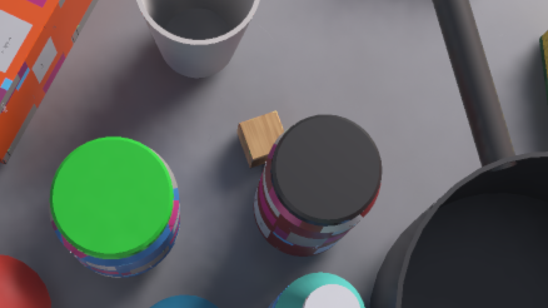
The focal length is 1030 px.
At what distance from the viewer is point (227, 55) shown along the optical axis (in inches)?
27.05

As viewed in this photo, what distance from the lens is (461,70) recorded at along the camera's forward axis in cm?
62.1

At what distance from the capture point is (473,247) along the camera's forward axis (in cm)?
71.8

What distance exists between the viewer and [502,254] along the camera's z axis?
28.28 inches

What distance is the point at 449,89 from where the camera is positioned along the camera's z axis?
745 millimetres

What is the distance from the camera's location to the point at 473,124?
0.623 m

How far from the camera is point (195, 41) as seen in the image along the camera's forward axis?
0.622 metres

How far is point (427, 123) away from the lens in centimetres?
73.9

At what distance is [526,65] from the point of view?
29.68 inches
